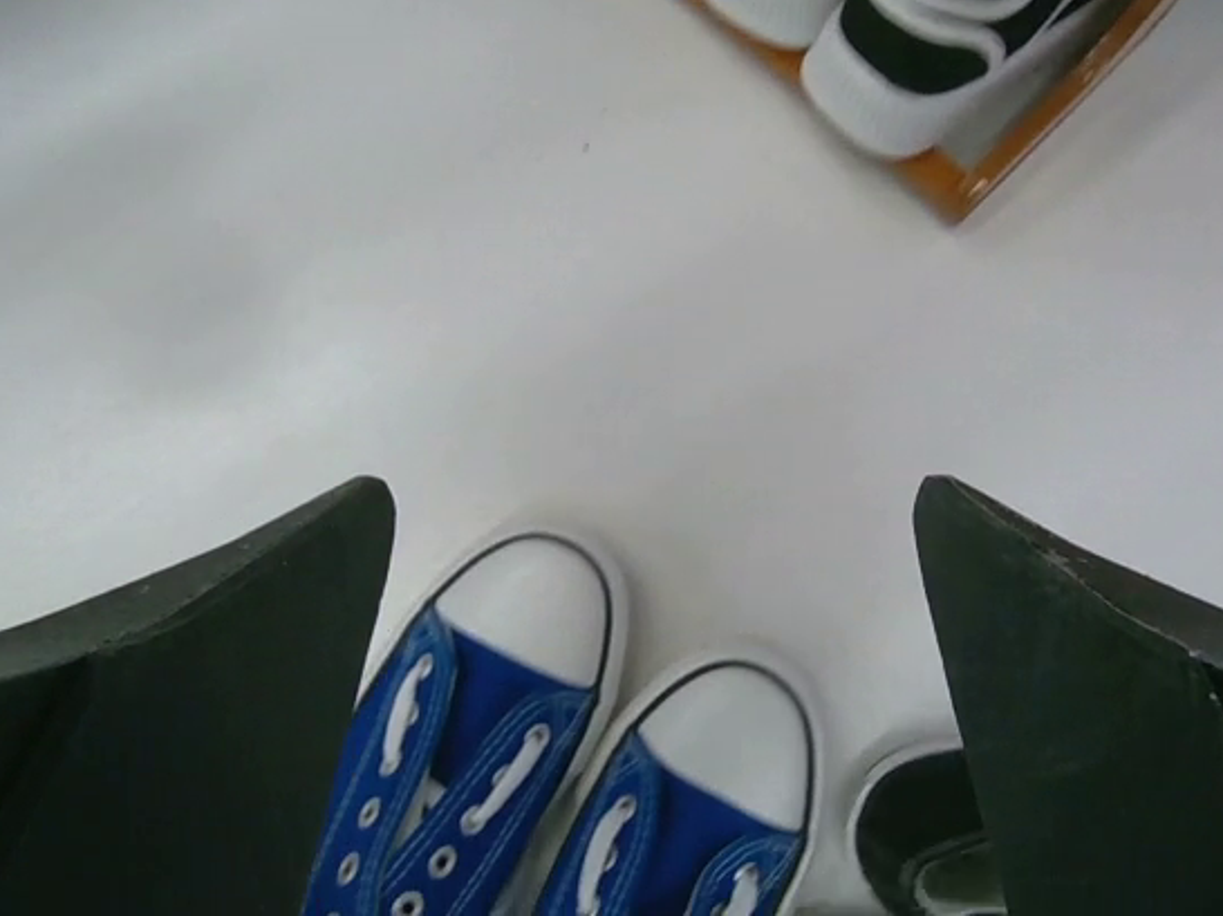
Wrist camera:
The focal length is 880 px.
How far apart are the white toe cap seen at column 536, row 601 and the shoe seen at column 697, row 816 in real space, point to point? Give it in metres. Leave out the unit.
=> 0.096
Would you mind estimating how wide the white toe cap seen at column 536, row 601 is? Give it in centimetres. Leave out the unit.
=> 6.2
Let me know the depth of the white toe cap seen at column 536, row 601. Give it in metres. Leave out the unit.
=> 0.332
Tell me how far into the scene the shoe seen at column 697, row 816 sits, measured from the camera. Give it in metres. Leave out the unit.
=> 0.311
